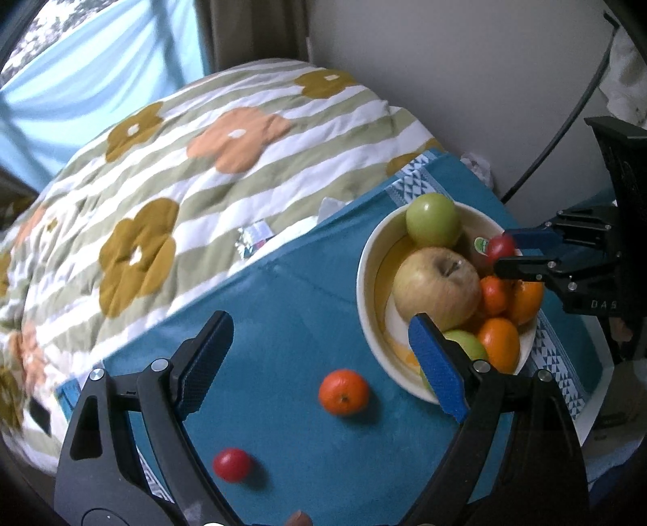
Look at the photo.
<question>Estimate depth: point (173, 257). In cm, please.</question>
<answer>42.0 cm.</answer>
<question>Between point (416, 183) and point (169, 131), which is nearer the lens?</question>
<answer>Point (416, 183).</answer>
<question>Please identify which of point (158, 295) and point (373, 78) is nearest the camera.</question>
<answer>Point (158, 295).</answer>
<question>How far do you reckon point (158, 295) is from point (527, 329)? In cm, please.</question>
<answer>55.4 cm.</answer>
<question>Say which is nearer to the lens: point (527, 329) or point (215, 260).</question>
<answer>Point (527, 329).</answer>
